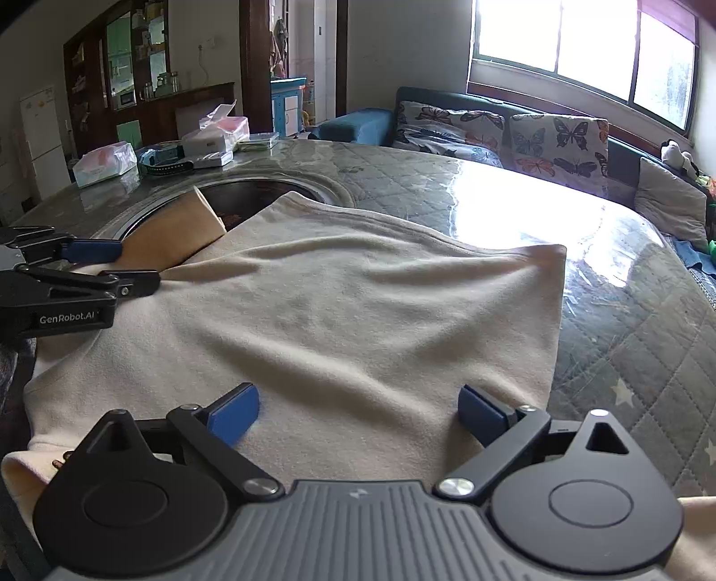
60 centimetres: is point 385,223 farther than that from the camera? True or false?
Answer: false
Are the camera and point 253,109 separated by more than 480 centimetres? True or false?
Answer: false
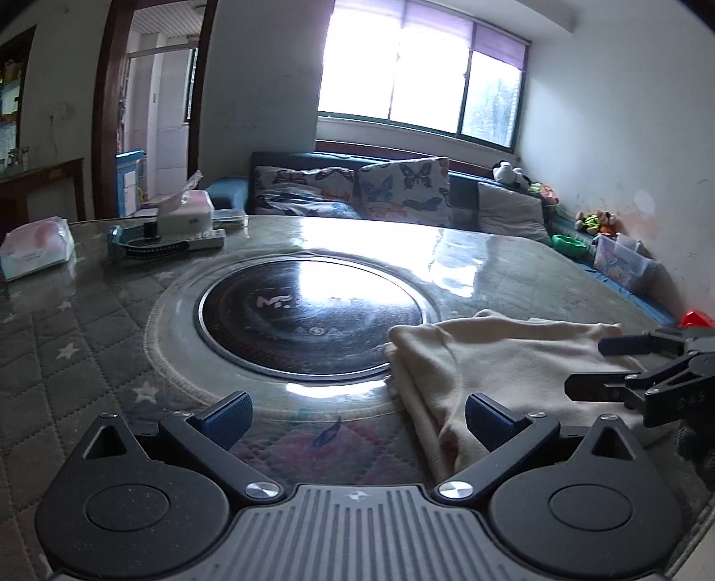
190 centimetres: is point 124,215 farther than that from the camera? True or false?
Answer: true
Are the camera and point 157,241 separated by more than 20 centimetres? True or false?
Answer: true
